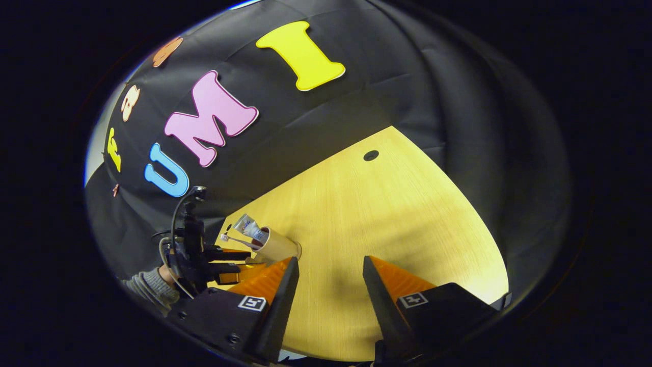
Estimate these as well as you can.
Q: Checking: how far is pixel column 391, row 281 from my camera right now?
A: Estimated at 9.3 cm.
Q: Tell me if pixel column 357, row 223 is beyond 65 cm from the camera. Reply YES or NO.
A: NO
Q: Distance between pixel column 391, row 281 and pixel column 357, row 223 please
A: About 24.9 cm.
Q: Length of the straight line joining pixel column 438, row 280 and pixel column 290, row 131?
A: My estimate is 58.3 cm.
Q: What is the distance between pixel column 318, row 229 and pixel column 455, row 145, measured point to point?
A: Looks like 54.3 cm.
